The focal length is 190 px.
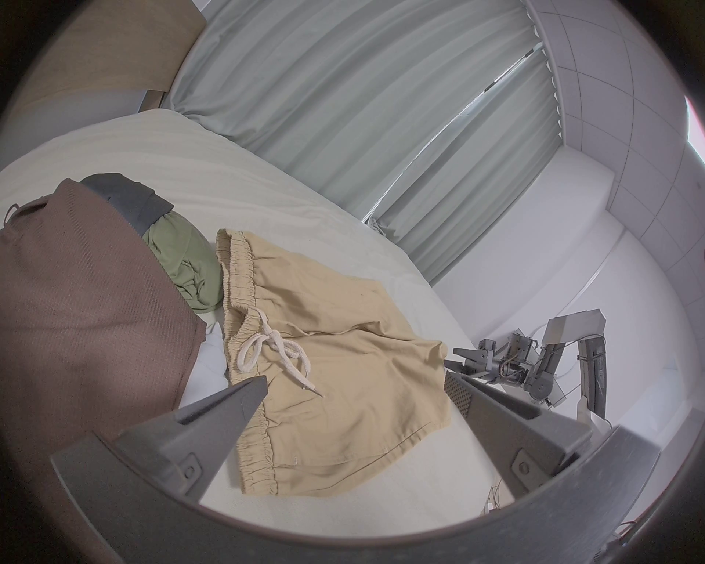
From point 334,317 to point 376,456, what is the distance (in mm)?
186

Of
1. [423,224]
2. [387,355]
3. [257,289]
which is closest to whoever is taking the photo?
[257,289]

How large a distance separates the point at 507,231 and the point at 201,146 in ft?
8.717

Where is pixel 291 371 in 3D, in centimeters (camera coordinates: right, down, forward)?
(-6.5, 9.5, 18.7)

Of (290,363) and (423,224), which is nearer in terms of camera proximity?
(290,363)

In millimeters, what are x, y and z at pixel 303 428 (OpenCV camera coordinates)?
(-50, 148, 160)

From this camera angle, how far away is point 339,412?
20.7 cm

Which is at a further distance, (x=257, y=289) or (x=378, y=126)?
(x=378, y=126)

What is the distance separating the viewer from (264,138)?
0.787 m

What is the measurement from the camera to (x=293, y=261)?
0.952 ft

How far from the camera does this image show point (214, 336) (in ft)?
0.534

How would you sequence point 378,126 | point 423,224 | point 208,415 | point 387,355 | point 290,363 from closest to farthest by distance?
point 208,415 → point 290,363 → point 387,355 → point 378,126 → point 423,224

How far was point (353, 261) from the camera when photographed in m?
0.602

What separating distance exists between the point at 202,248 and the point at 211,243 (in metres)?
0.062

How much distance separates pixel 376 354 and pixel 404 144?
125.9 cm

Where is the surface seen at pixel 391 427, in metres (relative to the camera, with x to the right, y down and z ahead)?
(0.056, 0.208, 0.230)

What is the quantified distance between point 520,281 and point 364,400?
2.433 metres

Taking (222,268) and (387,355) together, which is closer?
(222,268)

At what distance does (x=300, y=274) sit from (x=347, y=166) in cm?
104.2

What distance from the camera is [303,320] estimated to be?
235 mm

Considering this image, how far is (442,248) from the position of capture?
1859 millimetres

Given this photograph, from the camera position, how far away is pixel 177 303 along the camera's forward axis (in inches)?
5.38

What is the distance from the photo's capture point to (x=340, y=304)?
286 mm
